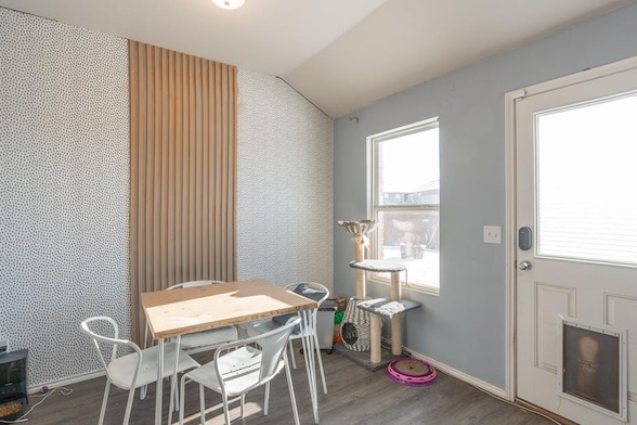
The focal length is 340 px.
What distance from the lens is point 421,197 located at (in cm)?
299

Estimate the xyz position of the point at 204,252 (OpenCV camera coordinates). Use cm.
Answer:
(-104, 36, 312)

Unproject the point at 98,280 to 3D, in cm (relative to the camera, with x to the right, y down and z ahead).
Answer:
(-173, 53, 269)

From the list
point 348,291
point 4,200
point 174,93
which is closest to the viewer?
point 4,200

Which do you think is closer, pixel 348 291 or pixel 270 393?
pixel 270 393

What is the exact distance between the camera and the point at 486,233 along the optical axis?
2403 millimetres

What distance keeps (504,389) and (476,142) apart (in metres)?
1.75

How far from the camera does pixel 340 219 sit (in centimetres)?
386

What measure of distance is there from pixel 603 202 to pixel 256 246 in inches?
109

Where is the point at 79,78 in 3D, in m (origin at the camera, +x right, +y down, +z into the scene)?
(-1.83, -1.03, 2.61)

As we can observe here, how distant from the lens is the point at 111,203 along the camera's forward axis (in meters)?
2.73

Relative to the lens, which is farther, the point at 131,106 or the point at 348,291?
the point at 348,291

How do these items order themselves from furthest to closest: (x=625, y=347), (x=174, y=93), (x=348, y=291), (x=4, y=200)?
1. (x=348, y=291)
2. (x=174, y=93)
3. (x=4, y=200)
4. (x=625, y=347)

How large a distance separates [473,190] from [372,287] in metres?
1.50

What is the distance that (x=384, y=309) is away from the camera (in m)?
2.71

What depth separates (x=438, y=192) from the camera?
2.80 m

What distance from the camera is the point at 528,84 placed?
2.16 m

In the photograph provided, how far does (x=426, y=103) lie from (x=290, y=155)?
4.91 ft

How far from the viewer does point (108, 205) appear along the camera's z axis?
8.94 feet

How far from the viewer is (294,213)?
3.67 meters

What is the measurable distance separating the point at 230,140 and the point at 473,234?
7.62 feet

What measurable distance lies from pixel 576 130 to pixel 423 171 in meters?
1.19

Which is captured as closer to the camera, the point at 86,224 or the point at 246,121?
the point at 86,224
